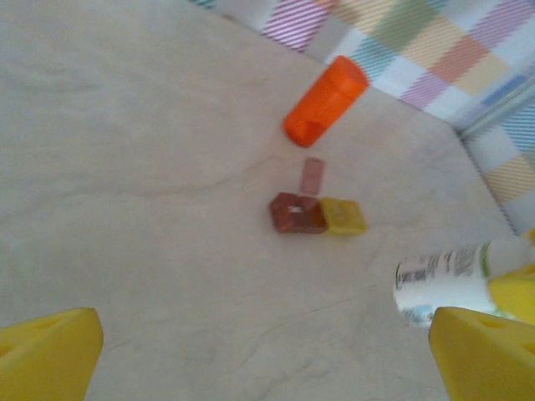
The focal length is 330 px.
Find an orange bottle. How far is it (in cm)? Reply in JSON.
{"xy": [326, 100], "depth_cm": 37.5}
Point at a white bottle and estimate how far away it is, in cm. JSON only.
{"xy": [443, 280], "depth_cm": 21.4}
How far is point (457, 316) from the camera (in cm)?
8.2
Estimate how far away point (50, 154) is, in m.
0.25
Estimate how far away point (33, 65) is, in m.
0.28
